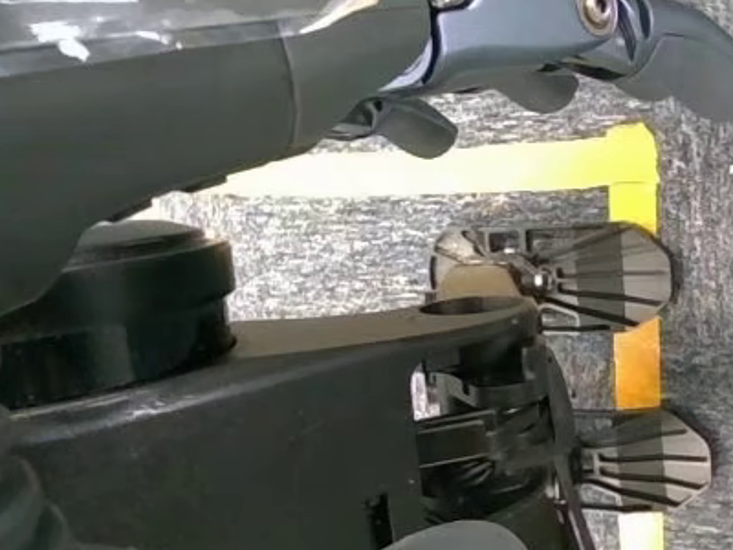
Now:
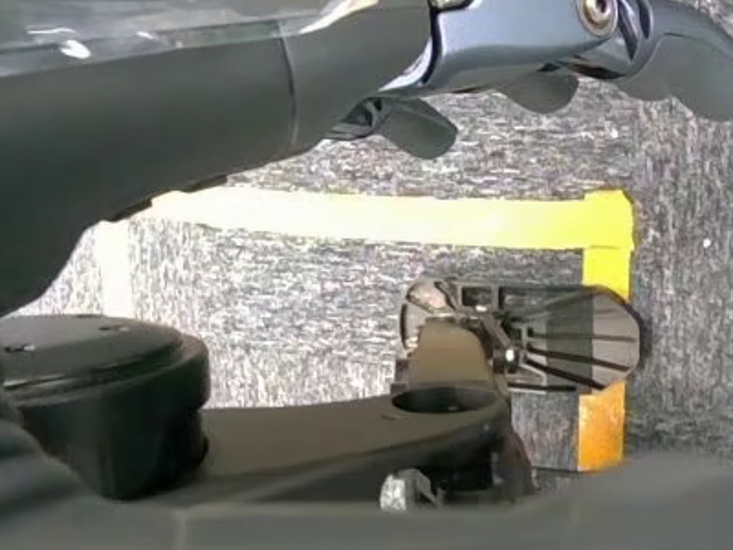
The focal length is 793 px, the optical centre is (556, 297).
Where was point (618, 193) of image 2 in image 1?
[640, 126]
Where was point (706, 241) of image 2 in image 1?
[732, 167]
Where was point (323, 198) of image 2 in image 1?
[346, 158]
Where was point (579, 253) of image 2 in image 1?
[605, 191]
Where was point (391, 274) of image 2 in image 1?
[418, 228]
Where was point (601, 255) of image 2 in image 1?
[627, 191]
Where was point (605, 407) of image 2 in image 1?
[640, 345]
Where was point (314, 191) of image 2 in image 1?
[336, 150]
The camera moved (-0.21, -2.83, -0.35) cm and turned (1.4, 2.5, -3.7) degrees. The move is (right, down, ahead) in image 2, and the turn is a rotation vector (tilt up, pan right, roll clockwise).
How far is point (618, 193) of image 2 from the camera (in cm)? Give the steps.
Same point in image 1: (640, 126)
Lens distortion: small
With the camera's turn undone = (640, 126) rotated by (-1.4, -2.5, 3.7) degrees = (615, 151)
Shift in y = 151 - 193 = -42 px
Pixels from centre = 151 - 297 = -146 px
Depth = (focal length × move down - pixels from centre × move ahead) / shift = (793 × (-2.83) - (-146) × (-0.35)) / (-42) = (-2244.19 - 51.1) / (-42) = -2295.29 / (-42) = 54.6 cm
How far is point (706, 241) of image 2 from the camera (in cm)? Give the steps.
Same point in image 1: (732, 167)
Lens distortion: small
With the camera's turn undone = (732, 167) rotated by (-1.4, -2.5, 3.7) degrees = (703, 198)
Shift in y = 198 - 241 = -43 px
Pixels from centre = 198 - 297 = -99 px
Depth = (focal length × move down - pixels from centre × move ahead) / shift = (793 × (-2.83) - (-99) × (-0.35)) / (-43) = (-2244.19 - 34.65) / (-43) = -2278.84 / (-43) = 53.0 cm
